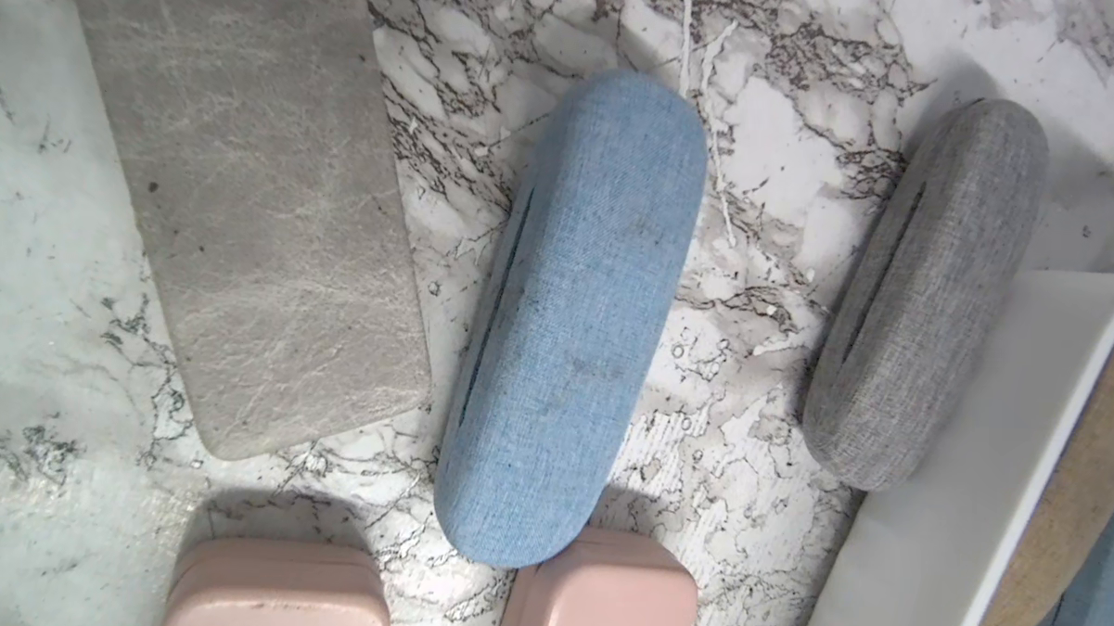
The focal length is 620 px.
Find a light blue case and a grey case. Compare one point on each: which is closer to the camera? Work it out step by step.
Light blue case: at (588, 261), depth ≈ 18.8 cm
Grey case: at (946, 246), depth ≈ 23.8 cm
Comparison: 18.8 < 23.8
Answer: light blue case
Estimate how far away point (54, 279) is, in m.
0.175
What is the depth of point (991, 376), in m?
0.251
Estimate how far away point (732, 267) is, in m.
0.251
